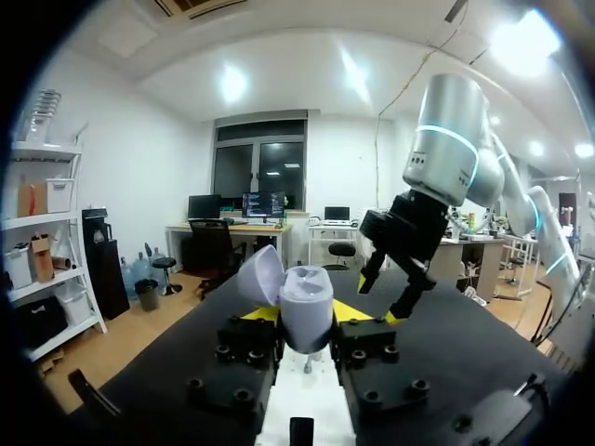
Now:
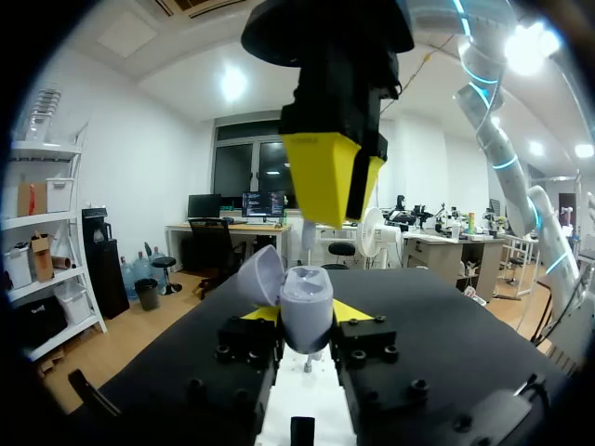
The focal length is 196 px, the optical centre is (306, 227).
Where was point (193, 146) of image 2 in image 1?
[193, 147]
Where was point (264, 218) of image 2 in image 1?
[264, 219]
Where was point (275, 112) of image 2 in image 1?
[275, 113]
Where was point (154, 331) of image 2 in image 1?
[154, 331]
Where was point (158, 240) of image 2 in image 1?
[158, 240]
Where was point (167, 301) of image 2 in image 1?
[168, 302]
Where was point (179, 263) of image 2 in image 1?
[179, 264]
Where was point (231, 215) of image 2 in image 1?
[232, 215]
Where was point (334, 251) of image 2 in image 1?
[334, 251]
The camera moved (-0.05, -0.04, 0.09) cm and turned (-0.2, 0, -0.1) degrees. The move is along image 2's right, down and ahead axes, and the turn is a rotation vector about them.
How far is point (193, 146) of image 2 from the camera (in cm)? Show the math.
In image 1: (193, 147)
Lens distortion: too large to triangulate
Estimated depth ~ 262.8 cm
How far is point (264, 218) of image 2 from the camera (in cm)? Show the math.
In image 1: (264, 219)
Lens distortion: small
Corrected for the turn = (264, 219) rotated by (0.2, 0, 0.1) degrees = (264, 218)
Shift in x = 264 - 264 = 0 px, too small to triangulate
Estimated depth ~ 255.4 cm
